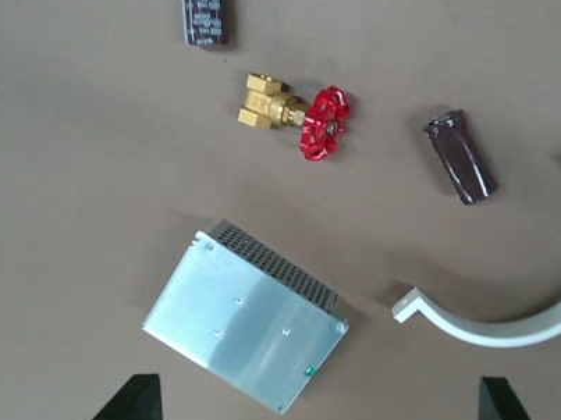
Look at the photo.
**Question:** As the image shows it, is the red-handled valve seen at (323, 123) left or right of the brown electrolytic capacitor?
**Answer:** Left

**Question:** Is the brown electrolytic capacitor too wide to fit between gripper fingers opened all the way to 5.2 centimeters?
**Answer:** No

